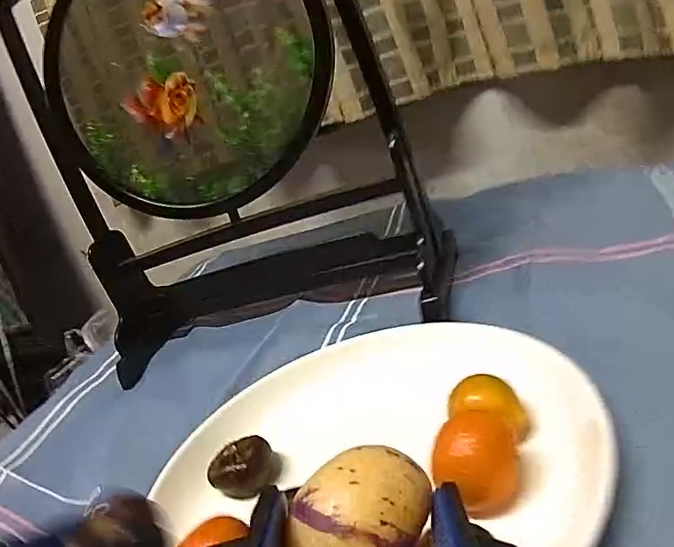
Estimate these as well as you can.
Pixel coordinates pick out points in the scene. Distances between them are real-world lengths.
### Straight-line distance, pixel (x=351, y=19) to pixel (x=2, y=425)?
2.427 metres

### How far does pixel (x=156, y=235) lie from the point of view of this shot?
1.428 metres

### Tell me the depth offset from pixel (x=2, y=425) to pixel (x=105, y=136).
-1.553 metres

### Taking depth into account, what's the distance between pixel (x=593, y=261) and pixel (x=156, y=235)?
1.257 metres

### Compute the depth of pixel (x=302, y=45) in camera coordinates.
0.415 metres

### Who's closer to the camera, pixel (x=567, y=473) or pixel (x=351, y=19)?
pixel (x=567, y=473)

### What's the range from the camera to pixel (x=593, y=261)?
0.383 metres

